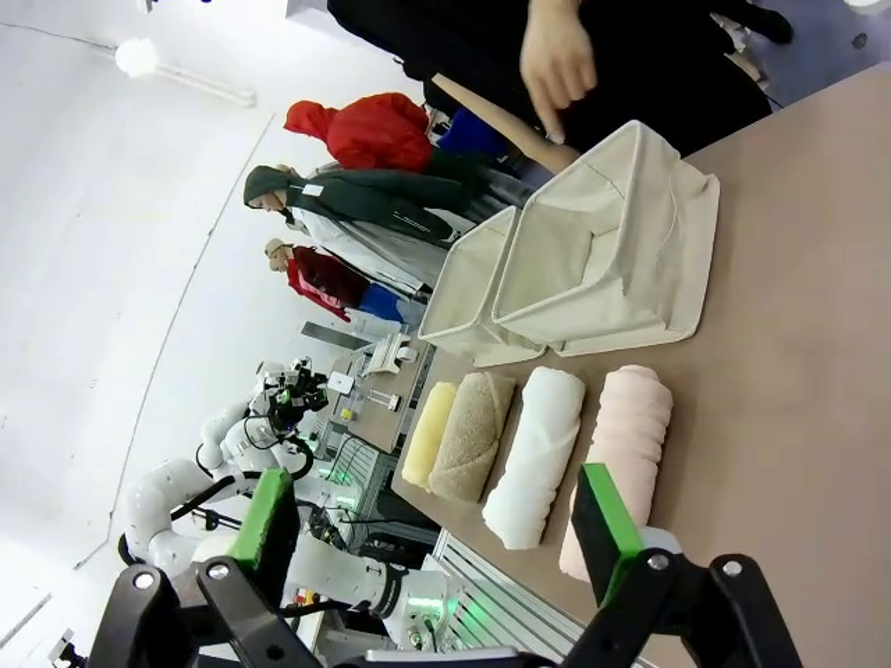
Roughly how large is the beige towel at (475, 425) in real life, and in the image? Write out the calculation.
Physical span ≈ 20.5 cm
Opposite edges: (451, 498), (492, 374)
Apparent span = sqrt((492 - 451)^2 + (498 - 374)^2) = 131 px
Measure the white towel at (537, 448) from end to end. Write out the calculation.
Physical span ≈ 22.3 cm
Opposite edges: (505, 546), (563, 372)
Apparent span = sqrt((563 - 505)^2 + (546 - 372)^2) = 183 px
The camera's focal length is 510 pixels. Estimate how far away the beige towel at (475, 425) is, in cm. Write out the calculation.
Depth = focal length * physical span / apparent span = 510 * 20.5 / 131 = 79.8 cm
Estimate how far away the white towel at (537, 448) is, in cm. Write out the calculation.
Depth = focal length * physical span / apparent span = 510 * 22.3 / 183 = 62.1 cm
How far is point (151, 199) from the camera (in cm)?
445.2
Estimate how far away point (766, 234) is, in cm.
43.7
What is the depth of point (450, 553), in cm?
111.7
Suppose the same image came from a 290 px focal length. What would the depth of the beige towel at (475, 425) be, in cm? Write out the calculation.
Depth = focal length * physical span / apparent span = 290 * 20.5 / 131 = 45.4 cm
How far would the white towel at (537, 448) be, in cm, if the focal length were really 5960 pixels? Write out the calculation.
Depth = focal length * physical span / apparent span = 5960 * 22.3 / 183 = 726.3 cm
